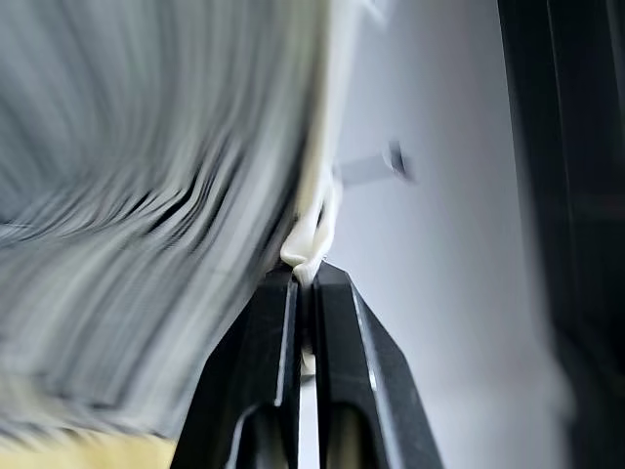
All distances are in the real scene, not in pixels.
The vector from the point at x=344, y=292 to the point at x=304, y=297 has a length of 0.01 metres.
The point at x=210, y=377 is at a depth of 0.06 metres.
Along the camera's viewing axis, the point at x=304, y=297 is 0.08 metres out.
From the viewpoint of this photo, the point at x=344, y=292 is 0.07 metres away.
